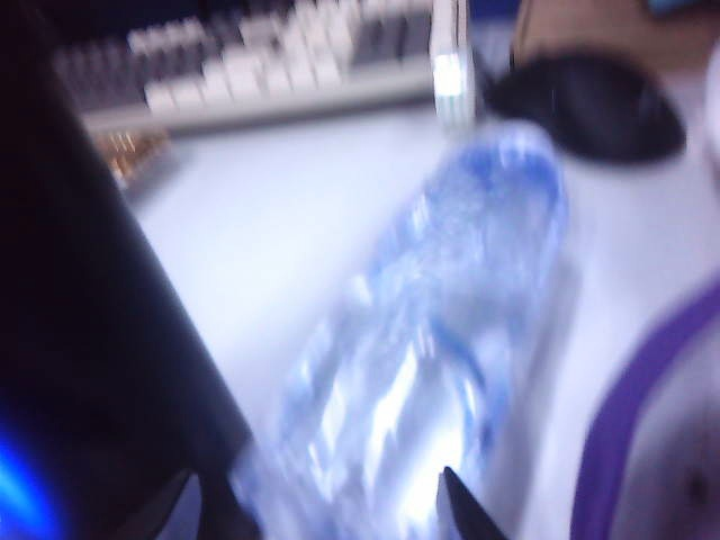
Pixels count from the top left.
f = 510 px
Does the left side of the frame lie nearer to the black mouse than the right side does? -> no
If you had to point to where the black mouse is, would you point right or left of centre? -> right
